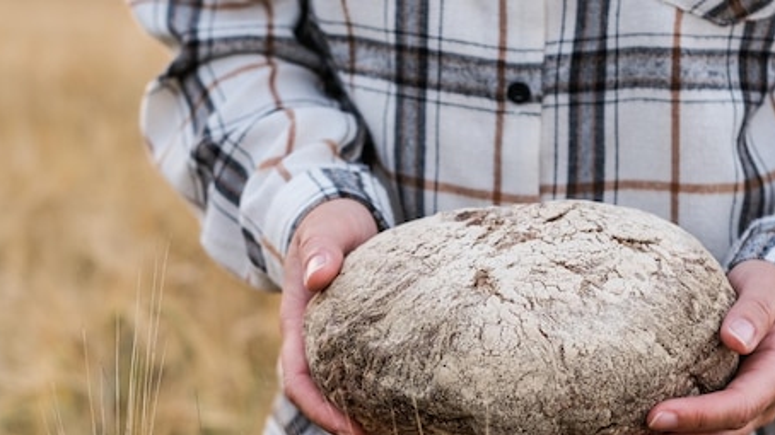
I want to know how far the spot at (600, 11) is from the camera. about 1.40 meters
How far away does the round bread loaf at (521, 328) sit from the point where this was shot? about 1.23 meters
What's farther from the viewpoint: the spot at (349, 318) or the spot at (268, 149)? the spot at (268, 149)
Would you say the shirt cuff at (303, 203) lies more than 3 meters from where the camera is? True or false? false
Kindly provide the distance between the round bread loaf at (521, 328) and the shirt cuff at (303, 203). about 0.24 meters
